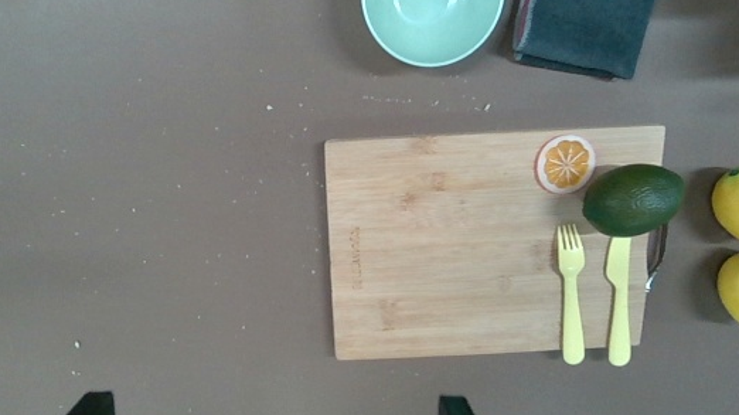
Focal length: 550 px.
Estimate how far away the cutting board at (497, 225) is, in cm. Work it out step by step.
Physical span ≈ 23.6 cm
Endpoints: (493, 133), (503, 353)
Span in the image = √((503 - 493)² + (353 - 133)²) = 220 px
Distance = focal length × physical span / span in the image = 550 × 23.6 / 220 = 59.0 cm
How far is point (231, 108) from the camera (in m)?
0.538
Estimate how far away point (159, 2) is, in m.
0.513
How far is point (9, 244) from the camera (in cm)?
58.1
